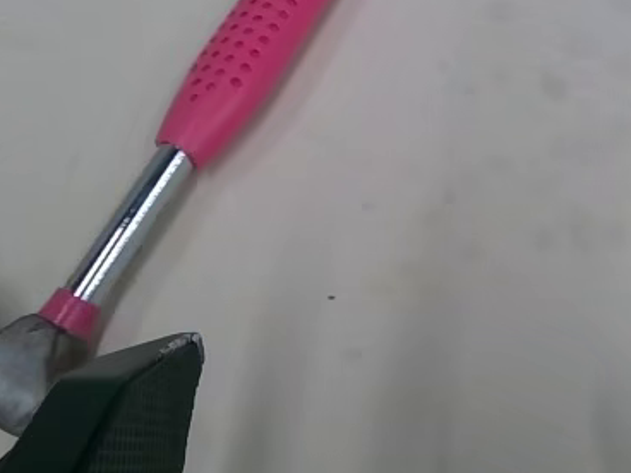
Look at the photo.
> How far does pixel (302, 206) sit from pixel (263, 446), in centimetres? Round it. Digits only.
6
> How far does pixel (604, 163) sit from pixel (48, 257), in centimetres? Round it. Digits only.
14
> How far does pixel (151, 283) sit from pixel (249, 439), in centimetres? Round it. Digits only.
5
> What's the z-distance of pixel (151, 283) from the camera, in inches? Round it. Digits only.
6
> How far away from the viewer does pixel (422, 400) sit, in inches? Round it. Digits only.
5
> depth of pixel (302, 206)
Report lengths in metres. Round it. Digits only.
0.17
